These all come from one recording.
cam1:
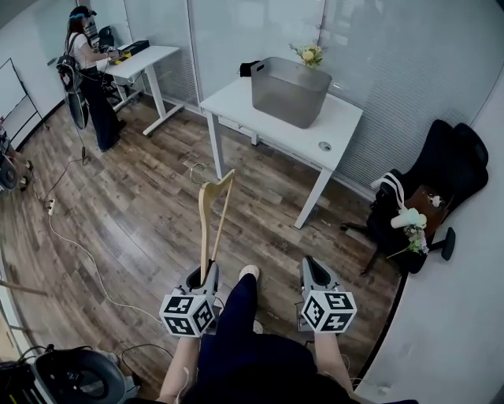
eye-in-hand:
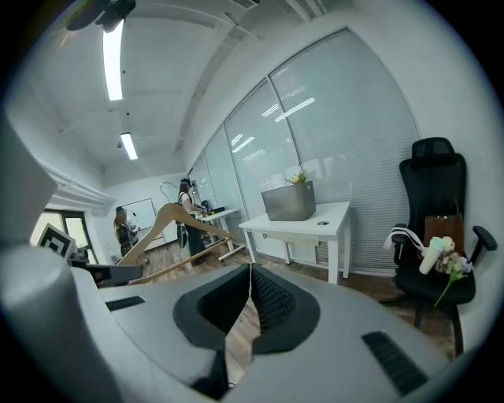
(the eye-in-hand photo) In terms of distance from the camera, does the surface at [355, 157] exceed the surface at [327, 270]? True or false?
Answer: False.
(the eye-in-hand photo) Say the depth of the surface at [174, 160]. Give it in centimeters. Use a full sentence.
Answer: Looking through the camera, the surface at [174, 160] is about 392.0 cm away.
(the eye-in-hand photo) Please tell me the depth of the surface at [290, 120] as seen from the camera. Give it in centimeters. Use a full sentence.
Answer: Looking through the camera, the surface at [290, 120] is about 106.8 cm away.
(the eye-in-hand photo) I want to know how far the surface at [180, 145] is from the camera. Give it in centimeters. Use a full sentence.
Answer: The surface at [180, 145] sits 387.1 cm from the camera.
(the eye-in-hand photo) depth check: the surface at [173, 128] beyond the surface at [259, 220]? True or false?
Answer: True.
